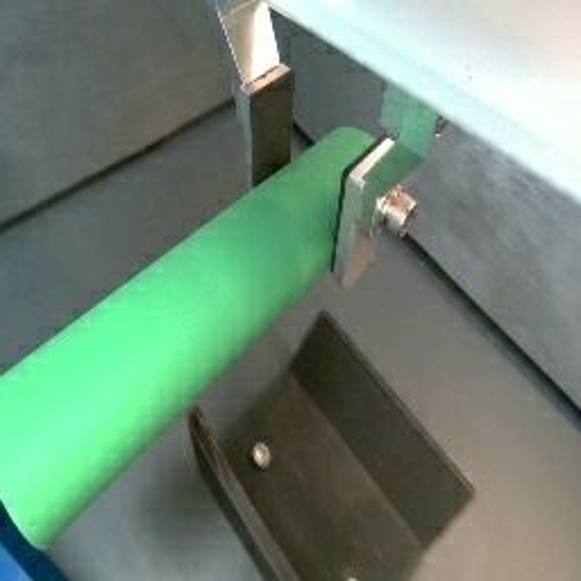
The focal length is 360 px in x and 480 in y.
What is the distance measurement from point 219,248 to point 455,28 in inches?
3.46

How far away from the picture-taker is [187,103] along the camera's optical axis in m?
0.345

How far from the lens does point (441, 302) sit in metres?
0.300

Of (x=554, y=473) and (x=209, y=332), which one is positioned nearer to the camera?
(x=209, y=332)

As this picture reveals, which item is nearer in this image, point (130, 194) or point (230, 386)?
point (230, 386)

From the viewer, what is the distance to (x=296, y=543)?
20.2 centimetres

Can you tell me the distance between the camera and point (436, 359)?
27.5cm

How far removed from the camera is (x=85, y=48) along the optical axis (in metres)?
0.290

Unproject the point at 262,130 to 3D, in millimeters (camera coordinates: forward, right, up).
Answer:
(152, -9, 52)

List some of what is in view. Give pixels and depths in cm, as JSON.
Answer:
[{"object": "fixture", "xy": [341, 477], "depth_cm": 22.1}]

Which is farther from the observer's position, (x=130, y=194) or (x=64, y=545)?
(x=130, y=194)

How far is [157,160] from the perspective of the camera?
330mm

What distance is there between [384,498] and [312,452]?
4.9 cm

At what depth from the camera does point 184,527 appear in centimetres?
20.5

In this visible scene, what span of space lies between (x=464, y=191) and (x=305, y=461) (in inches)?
8.41

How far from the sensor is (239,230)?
0.436ft

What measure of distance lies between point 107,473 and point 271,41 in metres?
0.133

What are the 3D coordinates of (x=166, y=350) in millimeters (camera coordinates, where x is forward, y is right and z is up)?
(112, -37, -14)
